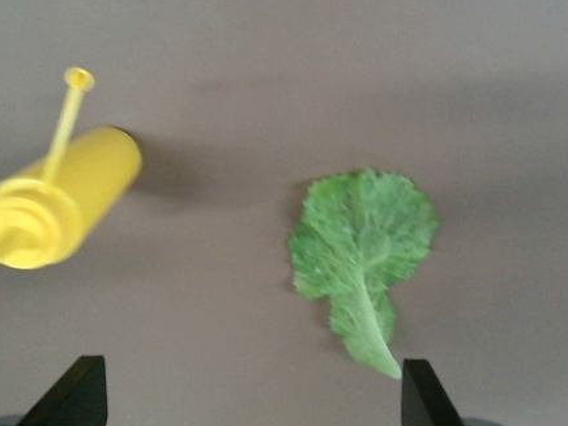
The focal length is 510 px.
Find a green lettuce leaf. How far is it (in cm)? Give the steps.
Position in the image: (364, 229)
Edge pixels: (338, 334), (379, 173)
Size in pixels = √((379 - 338)² + (334 - 173)²) = 166 px
Real size ≈ 13.6 cm
Depth = focal length × real size / size in pixels = 510 × 13.6 / 166 = 41.8 cm
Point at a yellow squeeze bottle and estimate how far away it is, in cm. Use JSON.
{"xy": [37, 216], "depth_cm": 23.8}
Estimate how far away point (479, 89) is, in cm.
38.4
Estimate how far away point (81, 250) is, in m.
0.403
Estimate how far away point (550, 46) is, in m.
0.378
